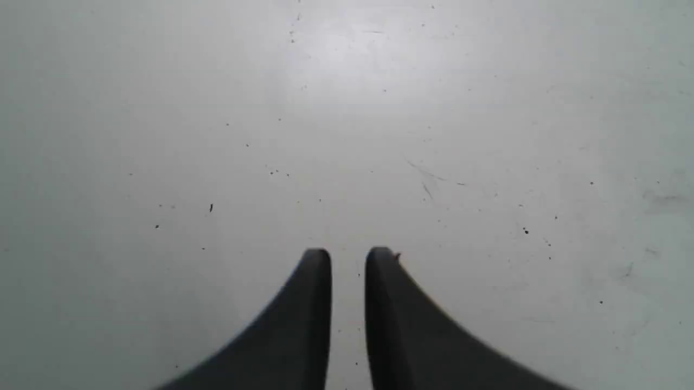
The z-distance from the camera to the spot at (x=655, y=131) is 25.7 centimetres.
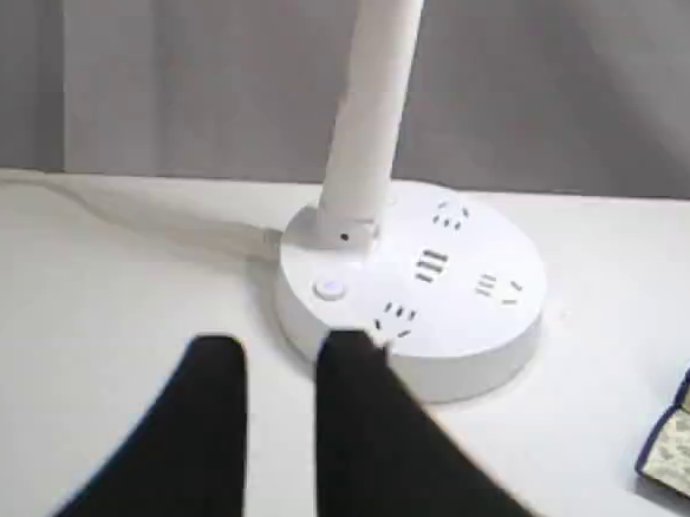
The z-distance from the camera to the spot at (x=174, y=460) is 8.7 centimetres.
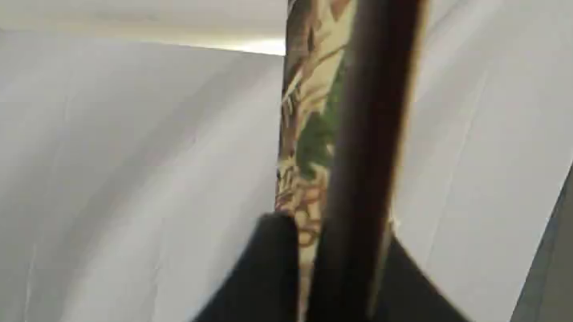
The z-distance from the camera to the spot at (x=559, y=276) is 319.9 centimetres.
